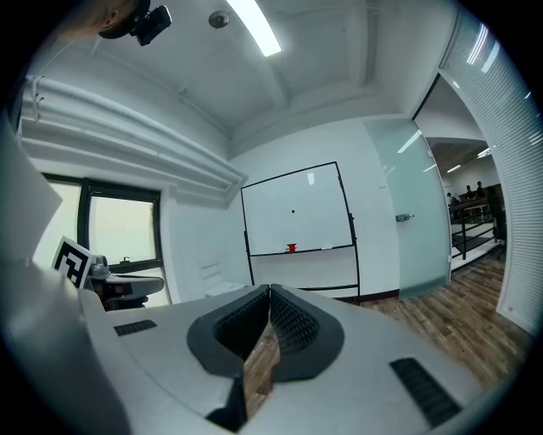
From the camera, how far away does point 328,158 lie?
1577mm

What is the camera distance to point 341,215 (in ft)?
4.00

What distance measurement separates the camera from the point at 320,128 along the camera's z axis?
164.2cm

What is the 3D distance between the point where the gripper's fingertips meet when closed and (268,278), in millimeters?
1933

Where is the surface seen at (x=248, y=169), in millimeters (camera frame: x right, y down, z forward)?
(-374, -854, 2100)

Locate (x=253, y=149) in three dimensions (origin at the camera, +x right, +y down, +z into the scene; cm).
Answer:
(-29.7, -123.0, 210.6)

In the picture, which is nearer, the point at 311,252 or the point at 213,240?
the point at 311,252

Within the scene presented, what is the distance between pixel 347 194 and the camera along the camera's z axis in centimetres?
146.9

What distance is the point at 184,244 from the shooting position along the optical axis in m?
1.41

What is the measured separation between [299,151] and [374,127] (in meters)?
1.19

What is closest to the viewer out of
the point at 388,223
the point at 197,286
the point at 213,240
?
the point at 388,223

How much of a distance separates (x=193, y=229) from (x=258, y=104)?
2.51m

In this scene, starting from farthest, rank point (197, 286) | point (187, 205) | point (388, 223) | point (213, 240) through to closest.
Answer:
1. point (213, 240)
2. point (187, 205)
3. point (197, 286)
4. point (388, 223)

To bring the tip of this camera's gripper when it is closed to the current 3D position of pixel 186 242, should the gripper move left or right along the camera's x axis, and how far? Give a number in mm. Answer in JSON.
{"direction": "left", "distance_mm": 1045}

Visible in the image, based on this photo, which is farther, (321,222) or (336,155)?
(336,155)

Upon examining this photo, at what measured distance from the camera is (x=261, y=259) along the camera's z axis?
1.90 meters

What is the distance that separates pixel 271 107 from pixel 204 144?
1493 mm

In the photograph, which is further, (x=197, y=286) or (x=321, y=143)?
(x=321, y=143)

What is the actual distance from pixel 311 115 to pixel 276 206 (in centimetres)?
170.6

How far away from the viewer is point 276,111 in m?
2.06

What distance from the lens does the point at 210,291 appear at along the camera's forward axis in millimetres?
1487

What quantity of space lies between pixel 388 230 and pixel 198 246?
7.979 ft

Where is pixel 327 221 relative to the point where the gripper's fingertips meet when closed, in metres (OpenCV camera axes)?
(0.601, -0.033, 1.168)

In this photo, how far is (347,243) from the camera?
1182mm

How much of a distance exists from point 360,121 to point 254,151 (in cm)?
177.7

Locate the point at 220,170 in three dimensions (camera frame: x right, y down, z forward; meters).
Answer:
(-0.702, -0.691, 1.680)

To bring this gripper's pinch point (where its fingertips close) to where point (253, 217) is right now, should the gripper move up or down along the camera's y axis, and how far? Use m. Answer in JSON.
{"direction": "up", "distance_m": 0.082}
